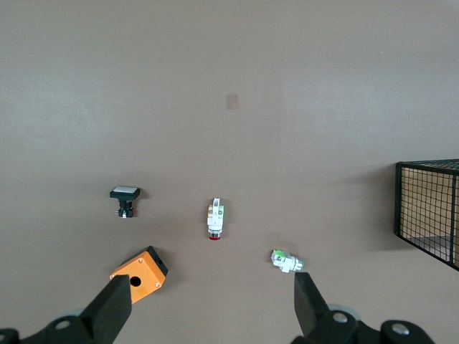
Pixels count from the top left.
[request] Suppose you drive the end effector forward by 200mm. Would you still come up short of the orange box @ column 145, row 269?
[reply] Yes
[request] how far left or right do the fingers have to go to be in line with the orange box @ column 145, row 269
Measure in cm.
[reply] To line the gripper up with the orange box @ column 145, row 269, it needs to move 15.6cm to the left.
